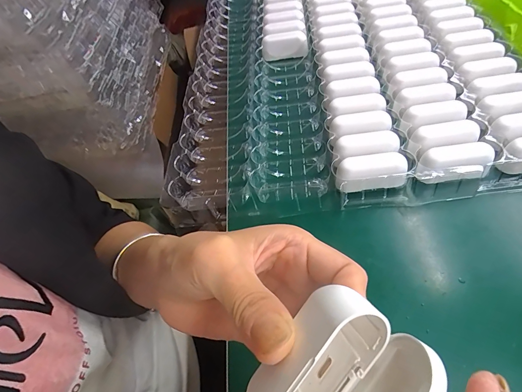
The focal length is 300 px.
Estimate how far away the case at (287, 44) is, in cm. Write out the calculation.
Edge pixels: (262, 49), (307, 42)
Actual size ≈ 6.4 cm
Apparent size = √((307 − 262)² + (49 − 42)²) = 46 px
Depth = focal length × actual size / apparent size = 300 × 6.4 / 46 = 41.7 cm
